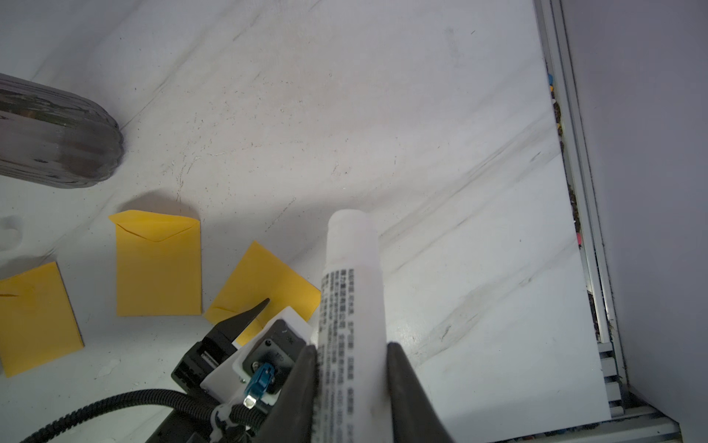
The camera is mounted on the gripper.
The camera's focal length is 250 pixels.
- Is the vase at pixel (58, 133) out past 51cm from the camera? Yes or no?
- No
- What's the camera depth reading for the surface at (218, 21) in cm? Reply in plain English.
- The surface at (218, 21) lies at roughly 31.5cm from the camera.
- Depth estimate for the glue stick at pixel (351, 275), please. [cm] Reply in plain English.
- Seen from the camera, the glue stick at pixel (351, 275) lies at a depth of 9.1cm.
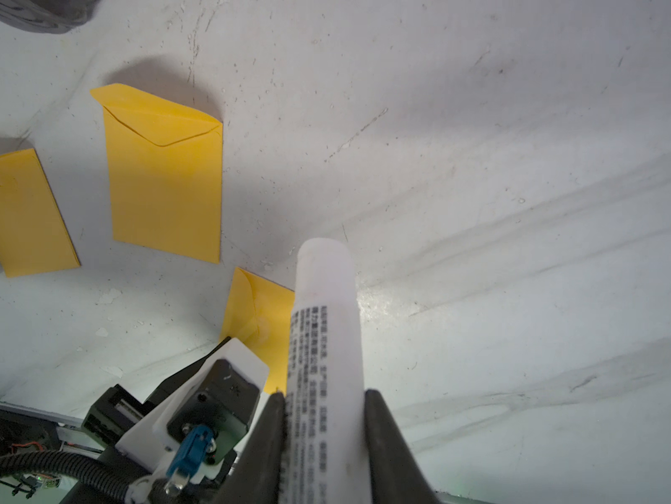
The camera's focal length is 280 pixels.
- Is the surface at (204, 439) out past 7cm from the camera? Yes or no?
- Yes
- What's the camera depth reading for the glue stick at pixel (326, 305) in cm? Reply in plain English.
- The glue stick at pixel (326, 305) lies at roughly 9.1cm from the camera.
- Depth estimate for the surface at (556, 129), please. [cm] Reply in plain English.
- Seen from the camera, the surface at (556, 129) lies at a depth of 18.2cm.
